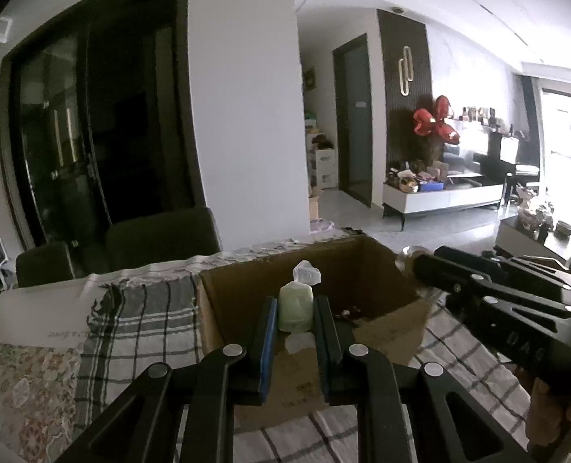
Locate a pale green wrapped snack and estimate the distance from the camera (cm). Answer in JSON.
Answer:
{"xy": [296, 309], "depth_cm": 12.1}

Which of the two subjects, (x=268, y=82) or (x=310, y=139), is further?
(x=310, y=139)

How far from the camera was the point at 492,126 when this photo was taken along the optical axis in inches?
89.14

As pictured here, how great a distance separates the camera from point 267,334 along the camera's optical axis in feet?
0.312

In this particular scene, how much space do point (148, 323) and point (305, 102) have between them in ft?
14.411

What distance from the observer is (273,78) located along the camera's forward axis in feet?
3.750

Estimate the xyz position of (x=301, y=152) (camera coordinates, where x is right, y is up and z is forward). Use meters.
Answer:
(0.090, 0.449, 1.354)

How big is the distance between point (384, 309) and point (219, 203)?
46.57 inches

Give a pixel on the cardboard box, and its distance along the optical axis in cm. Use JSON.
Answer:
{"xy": [382, 289], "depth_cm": 31.2}

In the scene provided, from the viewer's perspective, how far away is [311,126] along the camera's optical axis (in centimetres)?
382.3

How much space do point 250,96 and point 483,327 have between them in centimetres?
134.5

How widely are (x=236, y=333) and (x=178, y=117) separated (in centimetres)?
127.6

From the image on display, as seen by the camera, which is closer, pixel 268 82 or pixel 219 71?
pixel 219 71

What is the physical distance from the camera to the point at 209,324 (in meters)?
0.231

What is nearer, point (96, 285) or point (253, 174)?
point (96, 285)

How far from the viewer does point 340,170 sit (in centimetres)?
349.3

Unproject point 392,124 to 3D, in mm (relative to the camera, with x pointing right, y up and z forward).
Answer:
(1069, 1095, 2166)

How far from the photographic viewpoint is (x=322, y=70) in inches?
125.53

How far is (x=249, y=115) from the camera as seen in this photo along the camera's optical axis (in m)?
1.197
